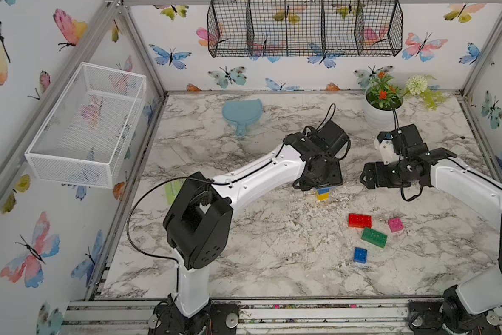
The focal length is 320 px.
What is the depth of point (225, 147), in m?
1.07
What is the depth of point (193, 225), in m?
0.50
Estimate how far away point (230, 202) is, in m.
0.48
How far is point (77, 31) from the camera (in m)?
0.83
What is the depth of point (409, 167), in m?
0.68
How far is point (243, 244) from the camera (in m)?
0.87
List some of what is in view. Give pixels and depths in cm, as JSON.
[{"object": "pink small lego brick", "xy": [395, 224], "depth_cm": 88.6}, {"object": "blue small lego brick", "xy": [360, 255], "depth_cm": 83.7}, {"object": "potted plant white pot", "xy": [383, 99], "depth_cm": 101.6}, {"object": "green lego brick", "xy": [377, 239], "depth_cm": 86.4}]
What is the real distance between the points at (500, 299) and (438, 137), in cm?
63.2
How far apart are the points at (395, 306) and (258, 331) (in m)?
0.33
